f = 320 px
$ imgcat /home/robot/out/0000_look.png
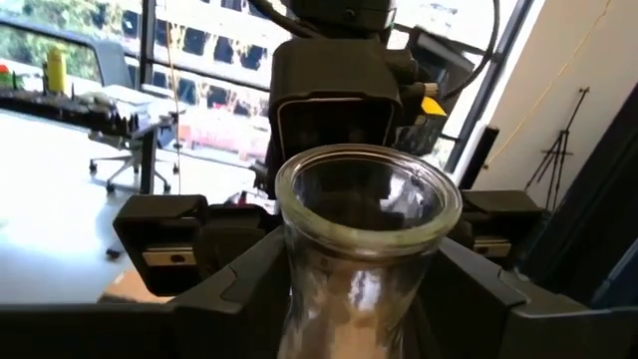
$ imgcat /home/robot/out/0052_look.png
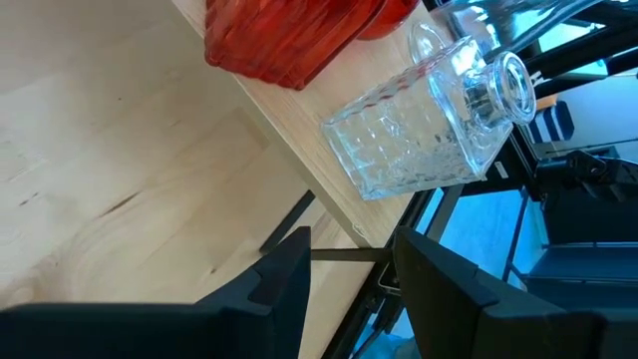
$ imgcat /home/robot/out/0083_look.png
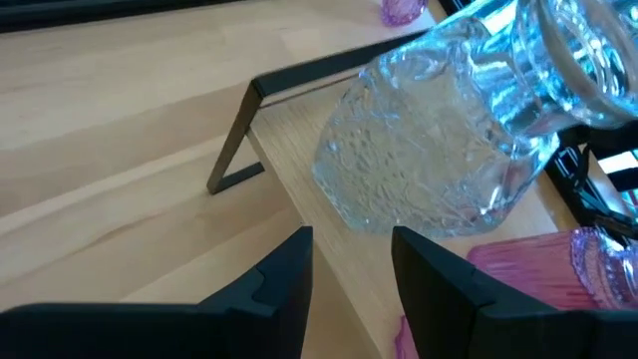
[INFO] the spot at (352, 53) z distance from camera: 18 cm.
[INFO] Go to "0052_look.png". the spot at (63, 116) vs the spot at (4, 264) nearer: The spot at (4, 264).
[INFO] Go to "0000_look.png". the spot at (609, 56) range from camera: 293 cm.
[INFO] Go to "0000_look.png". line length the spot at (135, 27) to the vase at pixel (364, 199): 329 cm.
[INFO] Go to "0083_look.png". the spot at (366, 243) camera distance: 18 cm.
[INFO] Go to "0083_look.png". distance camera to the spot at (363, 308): 17 cm.
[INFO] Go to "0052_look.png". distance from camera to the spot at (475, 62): 14 cm.
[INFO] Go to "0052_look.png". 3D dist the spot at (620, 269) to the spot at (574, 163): 222 cm.
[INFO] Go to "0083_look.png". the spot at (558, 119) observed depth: 10 cm.
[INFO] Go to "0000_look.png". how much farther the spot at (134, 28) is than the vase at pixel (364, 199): 258 cm.
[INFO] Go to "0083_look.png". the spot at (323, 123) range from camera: 19 cm.
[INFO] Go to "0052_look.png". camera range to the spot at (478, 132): 13 cm.
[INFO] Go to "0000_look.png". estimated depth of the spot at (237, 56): 286 cm.
